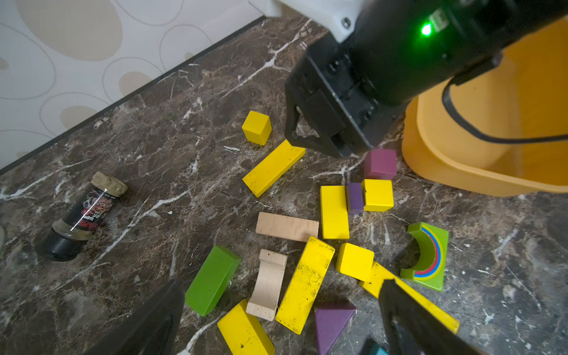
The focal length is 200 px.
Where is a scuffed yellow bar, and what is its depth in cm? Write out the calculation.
Position in the image: (304, 284)
Edges: (291, 279), (318, 291)
Size in pixels = √((318 − 291)² + (291 − 279)²) = 30 px
Real size ≈ 3.0 cm
Depth = focal length × real size / size in pixels = 200 × 3.0 / 30 = 20.0 cm
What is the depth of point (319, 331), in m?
0.191
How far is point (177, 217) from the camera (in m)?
0.271
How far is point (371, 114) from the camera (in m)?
0.116
